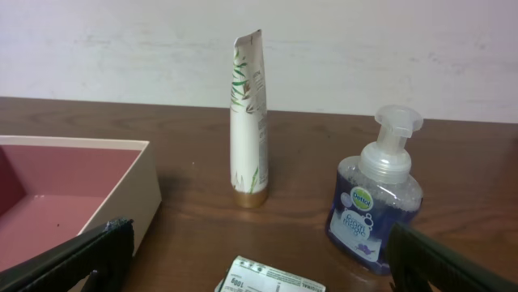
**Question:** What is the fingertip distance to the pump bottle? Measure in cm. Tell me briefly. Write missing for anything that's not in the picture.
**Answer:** The pump bottle is located 17.0 centimeters from the end effector's fingertips.

